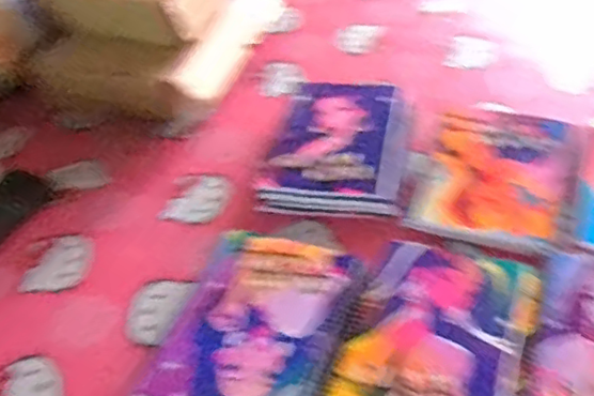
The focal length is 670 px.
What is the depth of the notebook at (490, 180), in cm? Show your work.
Edge pixels: (415, 164), (571, 194)
Physical size: about 18.2 cm
Size in pixels = sqrt((571 - 415)^2 + (194 - 164)^2) = 159 px
Distance = focal length * physical size / size in pixels = 670 * 18.2 / 159 = 76.7 cm
